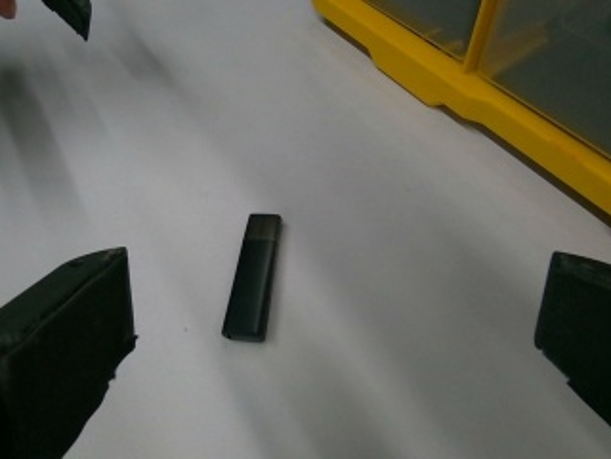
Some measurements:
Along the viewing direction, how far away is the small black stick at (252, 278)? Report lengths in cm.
18.2cm
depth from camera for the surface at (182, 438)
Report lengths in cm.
15.7cm
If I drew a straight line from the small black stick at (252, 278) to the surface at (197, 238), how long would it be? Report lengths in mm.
43mm
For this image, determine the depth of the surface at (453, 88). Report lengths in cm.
22.5cm
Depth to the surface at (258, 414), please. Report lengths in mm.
160mm
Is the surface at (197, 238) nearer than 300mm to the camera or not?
Yes
